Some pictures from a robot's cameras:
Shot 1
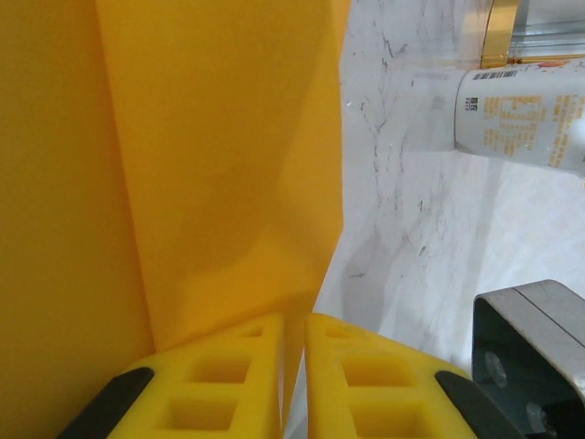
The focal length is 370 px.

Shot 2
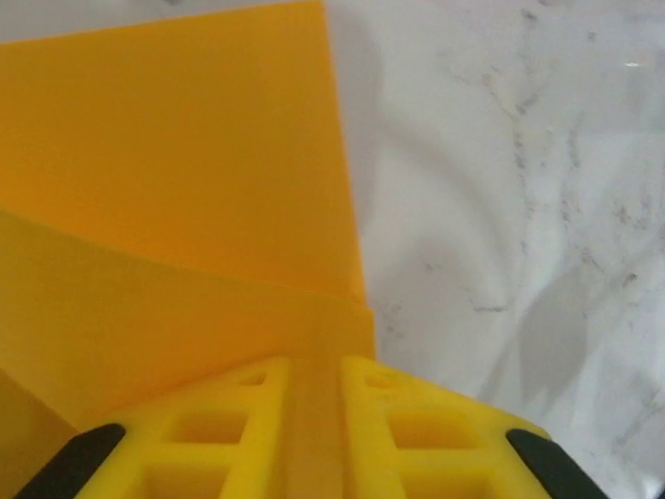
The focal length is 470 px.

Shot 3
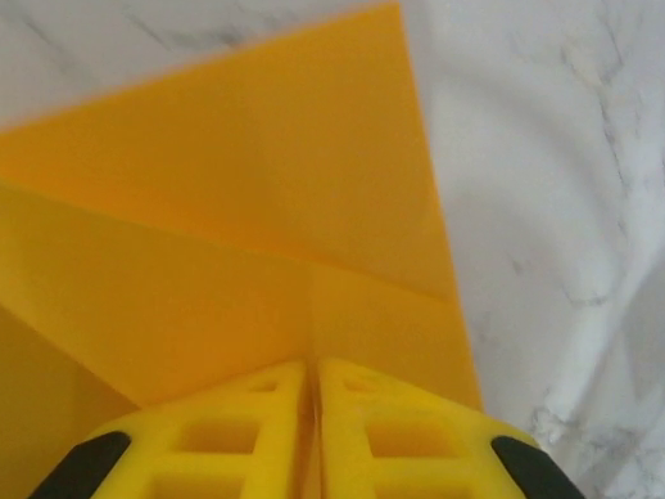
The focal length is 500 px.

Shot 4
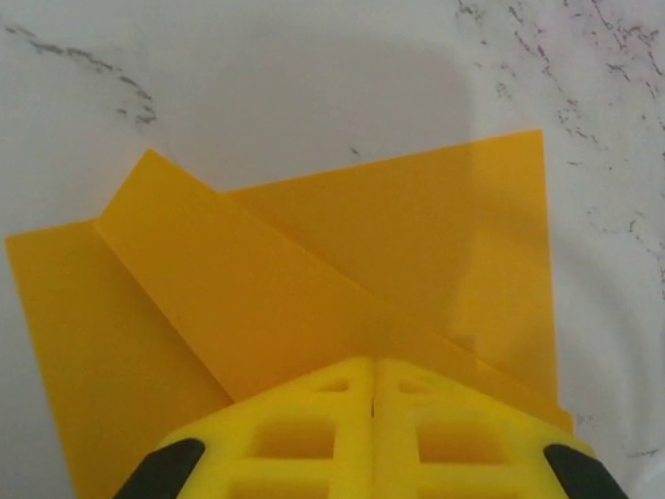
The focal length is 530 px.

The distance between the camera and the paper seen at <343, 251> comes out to 9 cm.
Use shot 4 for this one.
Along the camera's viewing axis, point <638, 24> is 12 cm out.
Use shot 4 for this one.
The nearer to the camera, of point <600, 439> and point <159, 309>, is point <159, 309>.
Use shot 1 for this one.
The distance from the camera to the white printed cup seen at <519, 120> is 25 cm.
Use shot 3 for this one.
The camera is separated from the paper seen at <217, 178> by 8 cm.
